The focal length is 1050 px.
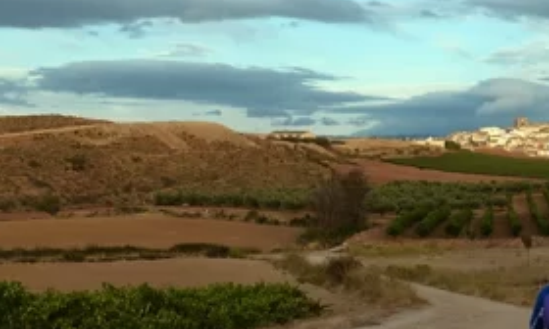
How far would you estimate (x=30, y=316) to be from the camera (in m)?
18.5

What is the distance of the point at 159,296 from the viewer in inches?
956

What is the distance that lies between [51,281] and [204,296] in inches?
721

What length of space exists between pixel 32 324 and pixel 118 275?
2818 centimetres

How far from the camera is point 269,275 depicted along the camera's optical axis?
152ft

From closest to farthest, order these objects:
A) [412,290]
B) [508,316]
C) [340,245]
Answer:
[508,316] → [412,290] → [340,245]

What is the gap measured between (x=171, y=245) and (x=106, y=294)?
46.8m

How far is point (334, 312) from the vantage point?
106ft

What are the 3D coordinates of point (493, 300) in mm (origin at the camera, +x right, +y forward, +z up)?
(8413, 40181, -5275)

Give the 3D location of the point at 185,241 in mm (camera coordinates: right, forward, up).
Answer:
(-5935, 72577, -5216)

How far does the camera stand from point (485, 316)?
1196 inches

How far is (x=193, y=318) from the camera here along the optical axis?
2381 cm

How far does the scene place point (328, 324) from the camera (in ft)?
91.2

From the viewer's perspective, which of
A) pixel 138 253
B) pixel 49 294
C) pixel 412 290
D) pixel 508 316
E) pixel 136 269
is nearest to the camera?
pixel 49 294

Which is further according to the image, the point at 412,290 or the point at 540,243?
the point at 540,243

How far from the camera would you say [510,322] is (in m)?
28.2

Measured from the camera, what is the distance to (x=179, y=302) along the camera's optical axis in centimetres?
2476

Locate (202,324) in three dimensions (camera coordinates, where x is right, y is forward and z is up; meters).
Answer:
(-1.56, 23.93, -3.55)

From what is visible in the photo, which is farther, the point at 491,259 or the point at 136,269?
the point at 491,259

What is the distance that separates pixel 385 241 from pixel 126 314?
193 feet

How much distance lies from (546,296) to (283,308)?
18.7 metres

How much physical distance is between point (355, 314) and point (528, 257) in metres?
35.5

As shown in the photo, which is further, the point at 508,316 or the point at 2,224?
the point at 2,224
